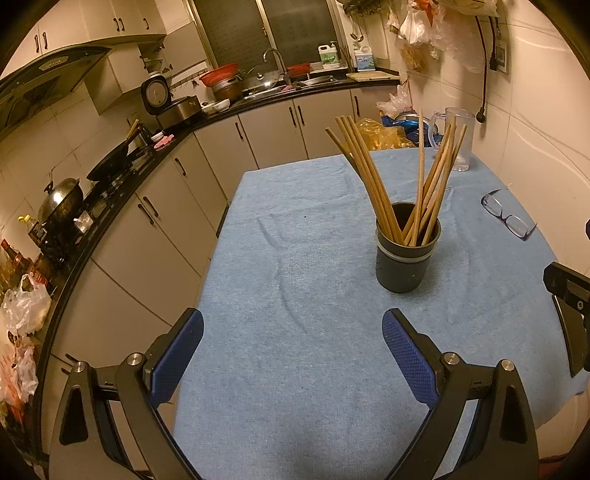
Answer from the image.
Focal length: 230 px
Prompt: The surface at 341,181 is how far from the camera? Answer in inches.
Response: 19.8 inches

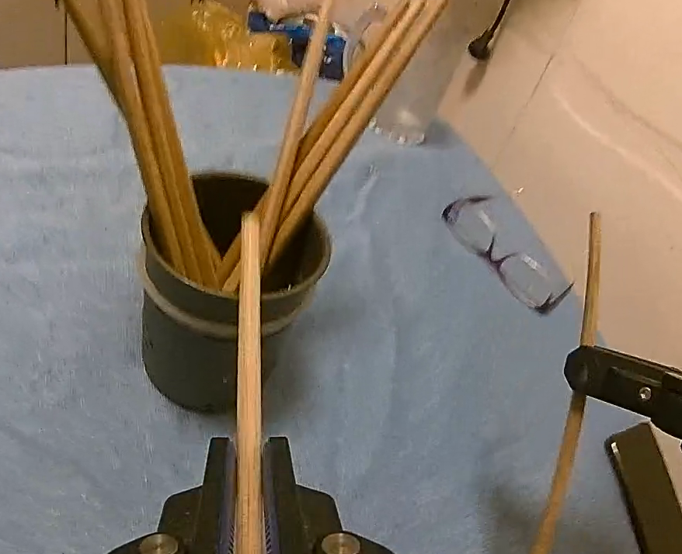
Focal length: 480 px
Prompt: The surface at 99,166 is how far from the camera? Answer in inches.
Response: 13.4 inches

